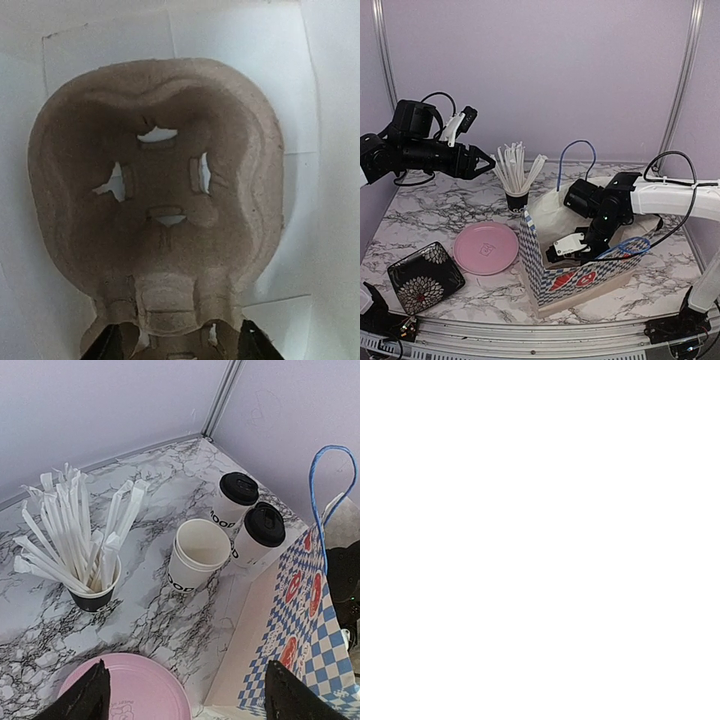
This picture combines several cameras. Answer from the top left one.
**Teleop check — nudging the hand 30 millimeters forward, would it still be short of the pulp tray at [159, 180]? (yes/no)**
Yes

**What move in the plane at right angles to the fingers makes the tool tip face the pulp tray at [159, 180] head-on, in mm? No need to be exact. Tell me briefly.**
10 millimeters to the left and 29 millimeters up.

